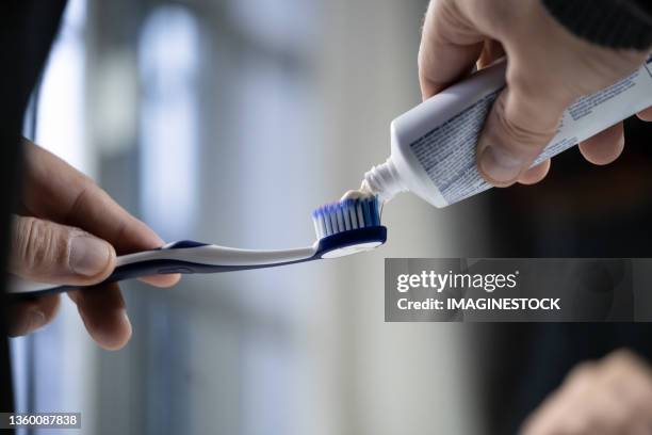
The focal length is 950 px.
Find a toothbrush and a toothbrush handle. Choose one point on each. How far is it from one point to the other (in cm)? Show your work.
Toothbrush: pixel (211, 257), depth ≈ 38.5 cm
Toothbrush handle: pixel (172, 264), depth ≈ 39.2 cm
Offset across the image ≈ 1.8 cm
Depth offset = 39.2 - 38.5 = 0.7 cm
Distance = √(offset across the image² + depth offset²) = √(1.8² + 0.7²) = 1.9 cm
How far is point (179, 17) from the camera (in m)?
0.547
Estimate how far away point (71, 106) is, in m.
0.543
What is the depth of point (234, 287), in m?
0.536
